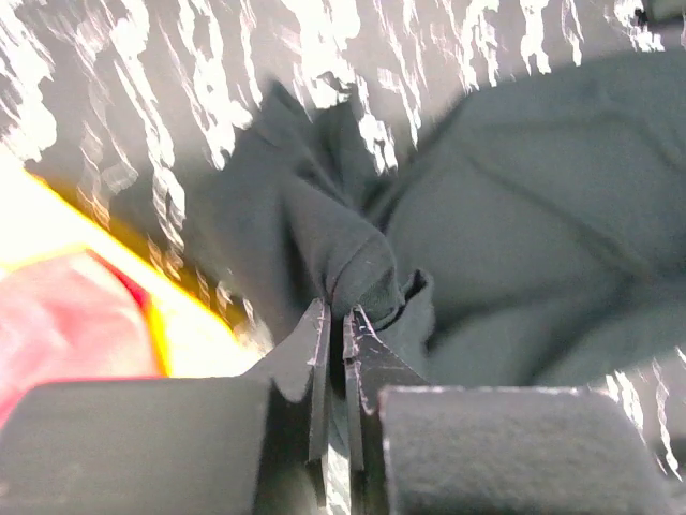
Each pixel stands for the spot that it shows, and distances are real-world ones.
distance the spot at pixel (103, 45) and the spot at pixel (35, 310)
approximately 23.3 cm
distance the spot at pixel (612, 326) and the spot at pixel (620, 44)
approximately 29.0 cm
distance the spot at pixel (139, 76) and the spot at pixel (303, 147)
approximately 15.7 cm
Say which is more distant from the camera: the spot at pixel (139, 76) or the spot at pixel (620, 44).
the spot at pixel (620, 44)
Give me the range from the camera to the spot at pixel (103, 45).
approximately 35.8 cm
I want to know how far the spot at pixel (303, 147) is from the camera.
approximately 36.0 cm
